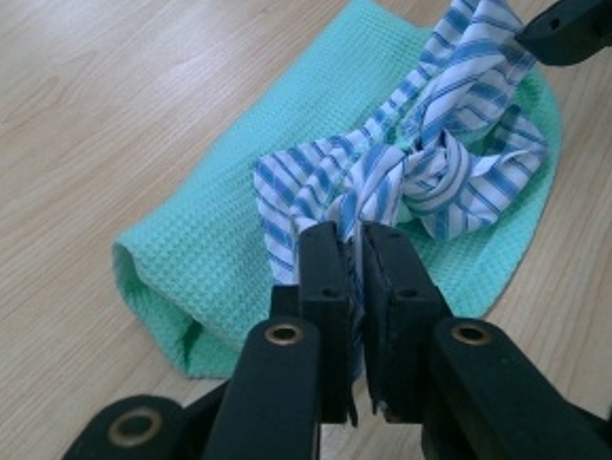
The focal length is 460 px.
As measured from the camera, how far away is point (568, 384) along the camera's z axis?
0.454 feet

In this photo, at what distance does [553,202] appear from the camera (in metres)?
0.171

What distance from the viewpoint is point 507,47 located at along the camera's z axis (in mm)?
141

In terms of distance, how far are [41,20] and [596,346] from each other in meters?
0.323

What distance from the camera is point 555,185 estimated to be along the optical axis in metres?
0.175

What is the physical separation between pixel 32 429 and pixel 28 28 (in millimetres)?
232

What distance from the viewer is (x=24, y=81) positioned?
0.797ft

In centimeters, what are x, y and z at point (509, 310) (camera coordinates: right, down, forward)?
(6.7, 2.7, 15.2)

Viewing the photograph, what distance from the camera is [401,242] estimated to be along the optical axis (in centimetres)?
9.2

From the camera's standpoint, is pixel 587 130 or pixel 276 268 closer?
pixel 276 268

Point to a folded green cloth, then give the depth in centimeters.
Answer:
(219, 213), 14.9 centimeters

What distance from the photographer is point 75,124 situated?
22.1 cm

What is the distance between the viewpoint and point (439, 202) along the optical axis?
0.429 feet

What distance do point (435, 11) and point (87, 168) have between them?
0.615ft

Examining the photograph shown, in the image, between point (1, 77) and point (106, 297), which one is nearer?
point (106, 297)

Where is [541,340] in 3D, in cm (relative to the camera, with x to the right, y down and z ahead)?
(7.5, 3.5, 14.6)

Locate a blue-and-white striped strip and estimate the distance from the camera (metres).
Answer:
[414,172], 0.117 metres

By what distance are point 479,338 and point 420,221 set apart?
10.2 cm

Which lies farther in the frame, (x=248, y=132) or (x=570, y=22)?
(x=248, y=132)
